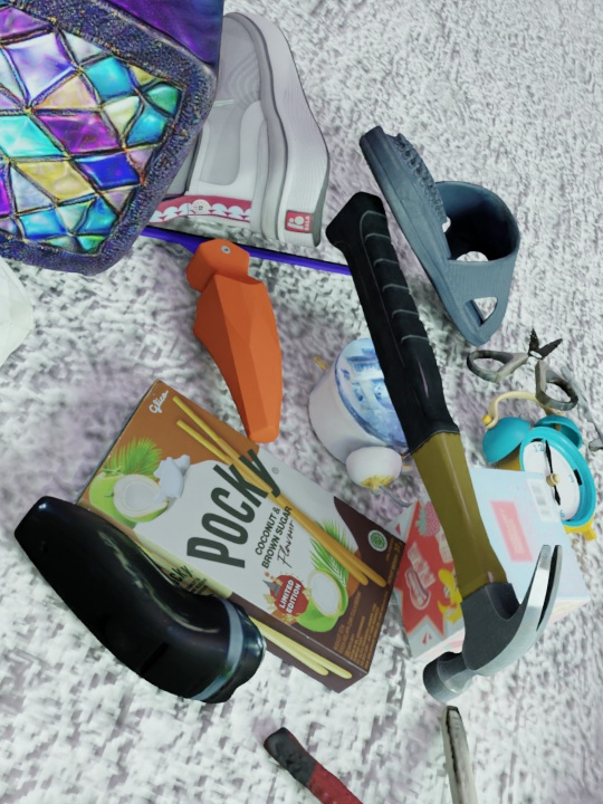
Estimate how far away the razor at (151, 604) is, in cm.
52.7
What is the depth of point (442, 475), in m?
0.622
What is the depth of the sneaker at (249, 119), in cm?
76.3
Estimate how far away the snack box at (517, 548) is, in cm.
65.9
